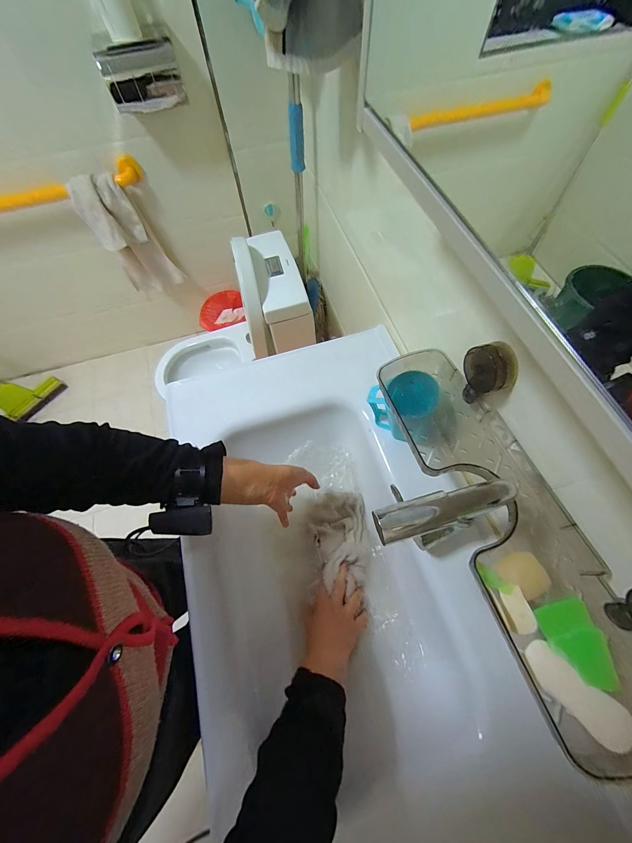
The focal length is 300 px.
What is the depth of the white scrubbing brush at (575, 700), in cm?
26.7
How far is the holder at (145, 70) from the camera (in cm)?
87.1
